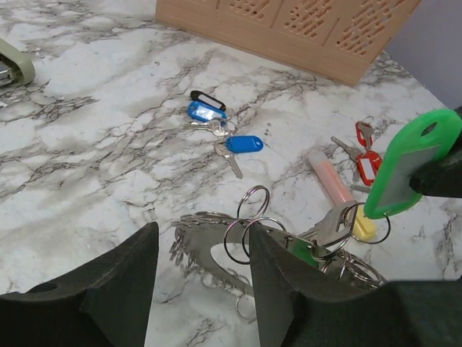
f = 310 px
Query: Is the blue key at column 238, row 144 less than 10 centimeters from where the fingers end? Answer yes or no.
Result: no
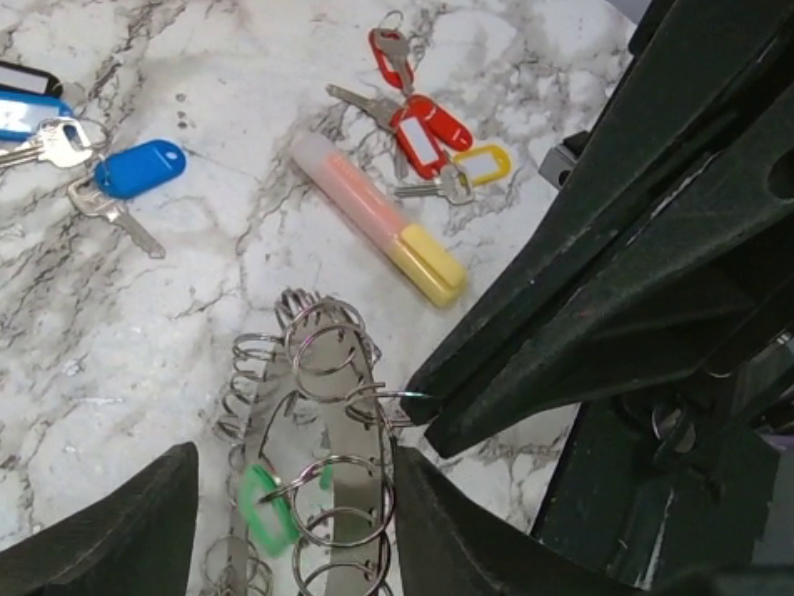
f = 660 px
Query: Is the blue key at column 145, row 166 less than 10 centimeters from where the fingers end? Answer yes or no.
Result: no
